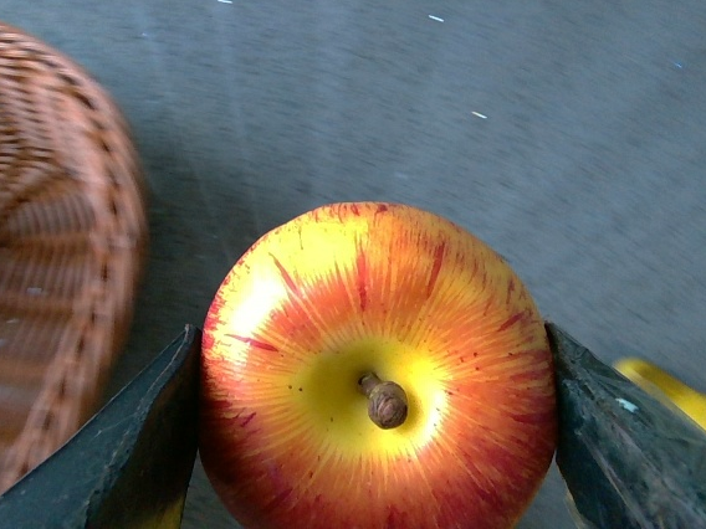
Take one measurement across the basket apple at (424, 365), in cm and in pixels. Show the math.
Actual size ≈ 6.0 cm
Endpoints: (203, 365), (552, 365)
Size in pixels = 552 − 203 = 349 px
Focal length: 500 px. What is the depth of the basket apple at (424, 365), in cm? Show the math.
Depth = focal length × actual size ÷ size in pixels = 500 × 6.0 ÷ 349 = 8.6 cm
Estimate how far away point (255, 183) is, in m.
0.279
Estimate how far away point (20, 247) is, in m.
0.244
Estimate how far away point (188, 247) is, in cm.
26.4
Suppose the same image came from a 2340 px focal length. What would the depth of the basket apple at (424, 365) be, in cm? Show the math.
Depth = focal length × actual size ÷ size in pixels = 2340 × 6.0 ÷ 349 = 40.2 cm
